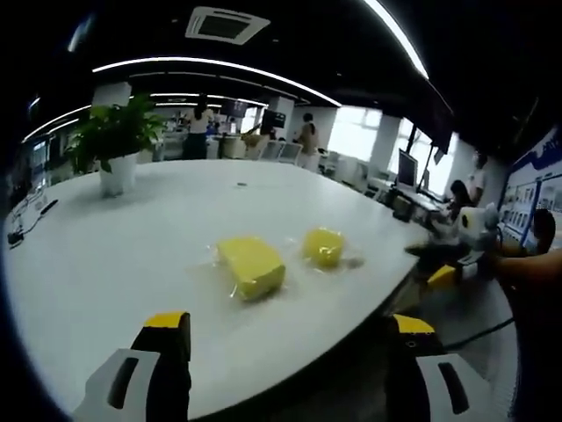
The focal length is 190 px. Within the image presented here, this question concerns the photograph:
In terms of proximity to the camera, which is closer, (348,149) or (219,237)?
(219,237)

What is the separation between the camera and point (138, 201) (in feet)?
1.274

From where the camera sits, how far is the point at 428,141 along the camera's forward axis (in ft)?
10.790

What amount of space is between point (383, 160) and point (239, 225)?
16.571 ft

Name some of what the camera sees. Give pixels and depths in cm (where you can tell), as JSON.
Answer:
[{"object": "potted plant", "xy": [117, 145]}, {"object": "rectangular block", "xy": [252, 266], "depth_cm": 23.5}, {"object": "white table", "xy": [132, 255], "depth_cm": 23.0}, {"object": "rounder block", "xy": [323, 246], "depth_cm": 34.5}]

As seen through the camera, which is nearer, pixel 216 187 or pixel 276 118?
pixel 216 187

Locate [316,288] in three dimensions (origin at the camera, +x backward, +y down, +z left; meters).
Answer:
(-0.281, 0.092, -0.041)

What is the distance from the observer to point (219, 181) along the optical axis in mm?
660

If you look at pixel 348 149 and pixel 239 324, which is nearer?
pixel 239 324

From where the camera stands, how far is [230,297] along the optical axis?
22.9cm

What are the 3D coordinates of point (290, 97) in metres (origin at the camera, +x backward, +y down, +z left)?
(-5.183, -4.525, 0.008)

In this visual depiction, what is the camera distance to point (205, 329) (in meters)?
0.176

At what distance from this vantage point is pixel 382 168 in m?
4.370

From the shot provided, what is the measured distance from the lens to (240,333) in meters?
0.185

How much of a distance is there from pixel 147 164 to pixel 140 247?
812mm

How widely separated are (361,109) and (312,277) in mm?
5841

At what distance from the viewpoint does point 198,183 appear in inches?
23.55

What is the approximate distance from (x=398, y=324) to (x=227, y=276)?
23.7cm
